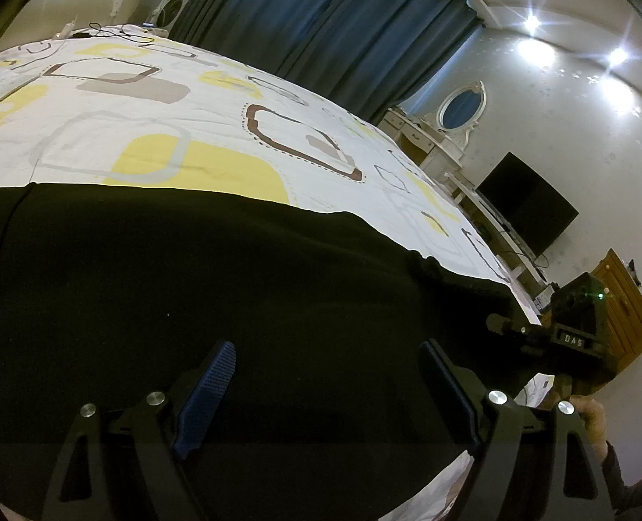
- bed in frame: YES
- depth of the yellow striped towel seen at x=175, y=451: No yellow striped towel in view
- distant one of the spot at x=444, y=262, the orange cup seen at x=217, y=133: Not in this picture
